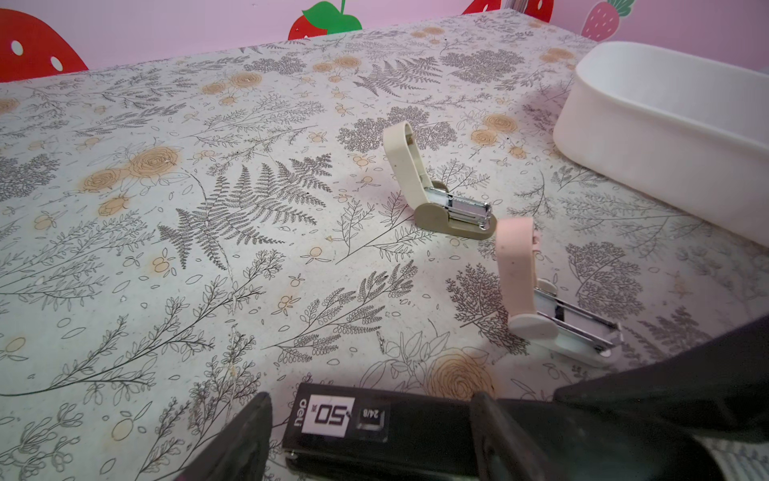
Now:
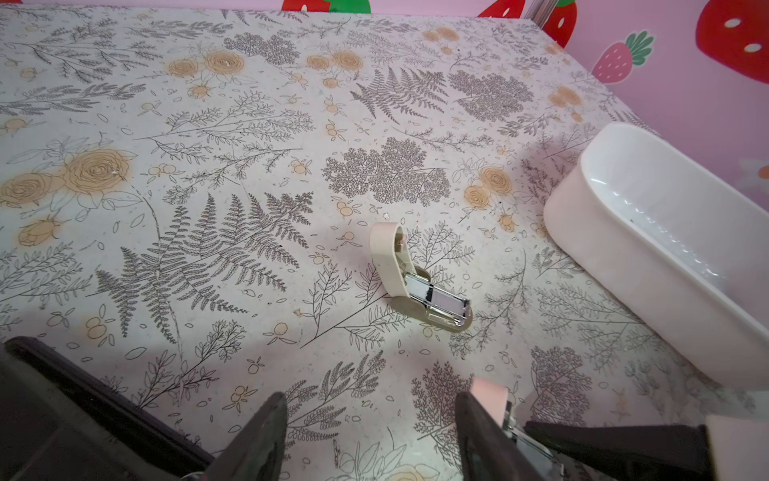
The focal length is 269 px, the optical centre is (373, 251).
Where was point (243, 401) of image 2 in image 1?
[289, 307]
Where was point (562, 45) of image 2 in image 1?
[546, 20]
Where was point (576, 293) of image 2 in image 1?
[603, 198]
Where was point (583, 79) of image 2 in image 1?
[572, 40]
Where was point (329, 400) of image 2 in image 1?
[367, 301]
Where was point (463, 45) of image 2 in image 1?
[449, 36]
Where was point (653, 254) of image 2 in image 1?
[672, 126]
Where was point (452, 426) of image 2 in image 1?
[494, 314]
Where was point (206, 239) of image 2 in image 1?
[244, 196]
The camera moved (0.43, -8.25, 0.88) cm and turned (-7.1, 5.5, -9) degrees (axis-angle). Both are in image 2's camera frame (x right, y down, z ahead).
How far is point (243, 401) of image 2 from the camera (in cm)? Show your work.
Match in image 1: (289, 307)
Lens distortion: small, but non-square pixels can throw off triangulation
Estimated depth ~ 16.3 cm
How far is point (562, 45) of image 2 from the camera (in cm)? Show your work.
Match in image 1: (546, 20)
Lens distortion: small, but non-square pixels can throw off triangulation
Estimated depth ~ 58.6 cm
